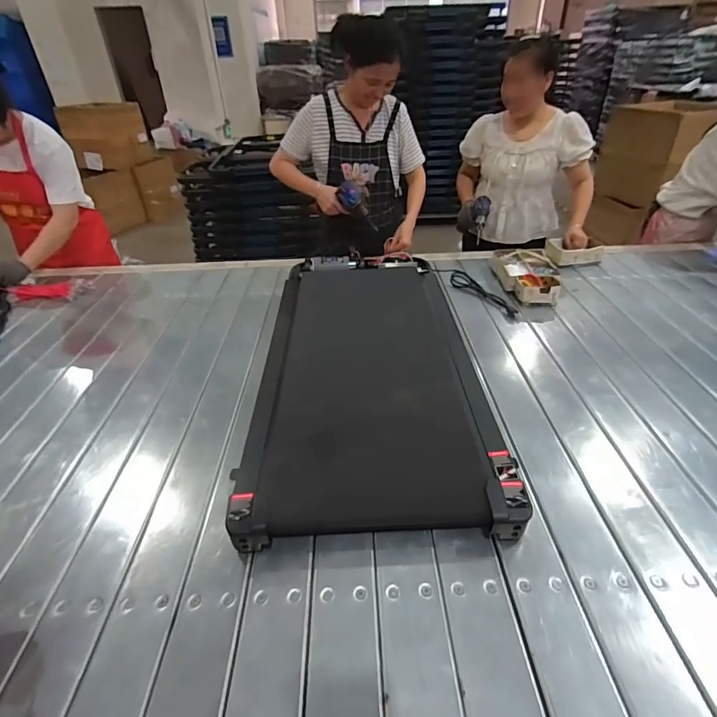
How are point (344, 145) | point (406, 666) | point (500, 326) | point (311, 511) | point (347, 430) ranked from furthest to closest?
point (344, 145)
point (500, 326)
point (347, 430)
point (311, 511)
point (406, 666)

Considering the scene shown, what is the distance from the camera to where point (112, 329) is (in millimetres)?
1461

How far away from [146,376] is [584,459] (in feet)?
3.69

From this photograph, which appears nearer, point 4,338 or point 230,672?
point 230,672

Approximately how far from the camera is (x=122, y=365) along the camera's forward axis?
130.9 centimetres

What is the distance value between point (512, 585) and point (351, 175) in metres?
1.43

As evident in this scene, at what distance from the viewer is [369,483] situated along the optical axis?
2.488 ft

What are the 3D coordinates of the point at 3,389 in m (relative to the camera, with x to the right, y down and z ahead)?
(-0.976, 0.085, 1.164)

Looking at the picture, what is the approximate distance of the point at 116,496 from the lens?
81.3 cm

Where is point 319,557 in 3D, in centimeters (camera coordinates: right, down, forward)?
(-6.5, 32.9, 70.0)

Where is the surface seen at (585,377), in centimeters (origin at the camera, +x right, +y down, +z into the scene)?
(60.2, 5.0, 112.4)

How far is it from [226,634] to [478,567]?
394 mm

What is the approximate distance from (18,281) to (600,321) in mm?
2119

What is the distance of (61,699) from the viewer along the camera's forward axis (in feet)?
1.82

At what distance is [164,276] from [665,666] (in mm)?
1753

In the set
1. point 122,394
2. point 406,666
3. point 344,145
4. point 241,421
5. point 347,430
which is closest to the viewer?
point 406,666

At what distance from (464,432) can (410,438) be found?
0.11 metres

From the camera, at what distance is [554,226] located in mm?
1880

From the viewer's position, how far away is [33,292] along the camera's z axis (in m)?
1.61

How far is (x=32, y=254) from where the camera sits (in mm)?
1684

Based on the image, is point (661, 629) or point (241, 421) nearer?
point (661, 629)

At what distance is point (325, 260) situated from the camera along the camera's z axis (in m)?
1.55

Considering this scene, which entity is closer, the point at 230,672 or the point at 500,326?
the point at 230,672
